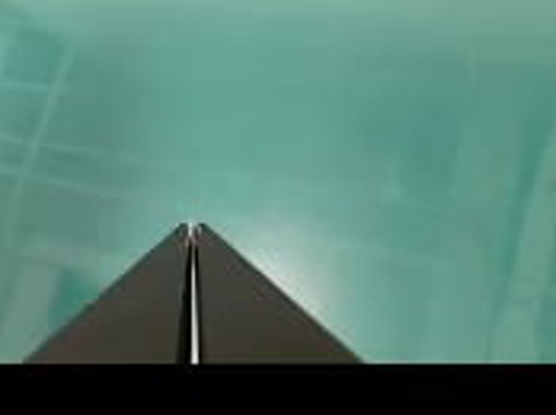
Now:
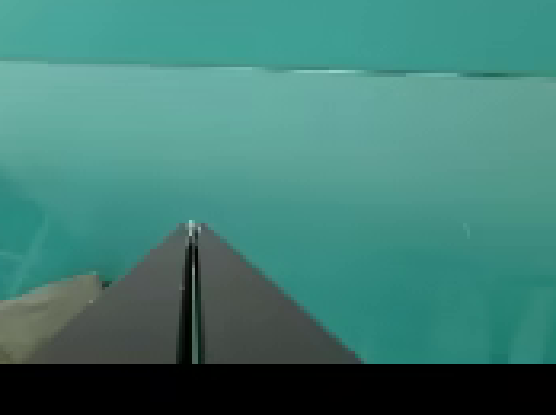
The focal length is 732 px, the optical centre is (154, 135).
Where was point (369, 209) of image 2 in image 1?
[349, 52]
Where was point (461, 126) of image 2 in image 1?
out of view
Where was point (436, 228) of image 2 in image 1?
[427, 71]
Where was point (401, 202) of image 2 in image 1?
[387, 42]
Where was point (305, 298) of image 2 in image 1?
[276, 162]
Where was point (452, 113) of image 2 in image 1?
out of view
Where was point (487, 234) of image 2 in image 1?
[488, 75]
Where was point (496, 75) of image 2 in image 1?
out of view
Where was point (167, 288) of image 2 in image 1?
on the gripper
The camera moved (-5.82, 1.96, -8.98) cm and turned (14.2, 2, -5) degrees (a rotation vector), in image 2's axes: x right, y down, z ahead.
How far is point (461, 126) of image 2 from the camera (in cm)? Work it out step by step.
Match in image 1: out of view, so can't triangulate
Depth by eye ~ 60.5 cm
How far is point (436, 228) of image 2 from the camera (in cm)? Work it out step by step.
Match in image 1: (427, 71)
Lens distortion: small
Corrected for the turn = (427, 71) rotated by (-14.2, -2, 5) degrees = (398, 276)
Shift in y = 276 - 228 = 48 px
Pixels from centre = 276 - 135 = 141 px
Depth = (focal length * move down - pixels from centre * move ahead) / shift = (732 * 1.96 - 141 * (-8.98)) / 48 = (1434.72 - (-1266.18)) / 48 = 2700.9 / 48 = 56.3 cm
